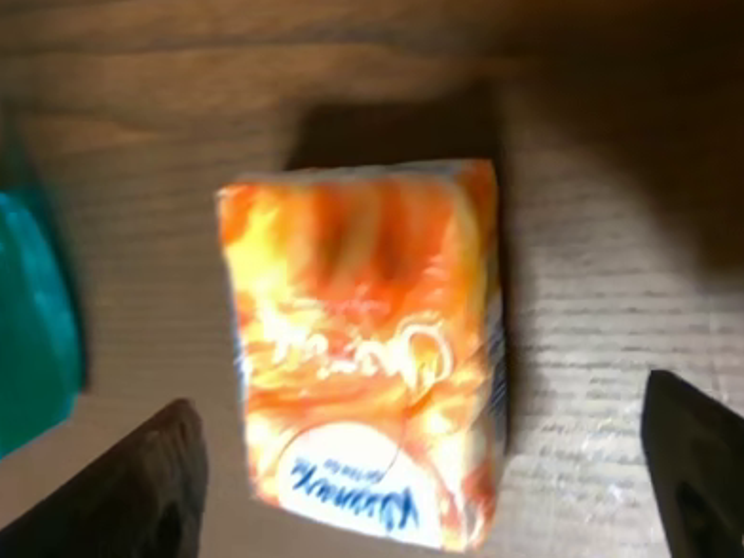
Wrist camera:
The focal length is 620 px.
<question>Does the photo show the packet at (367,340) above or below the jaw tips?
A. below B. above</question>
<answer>B. above</answer>
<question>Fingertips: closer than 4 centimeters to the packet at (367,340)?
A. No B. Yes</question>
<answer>B. Yes</answer>
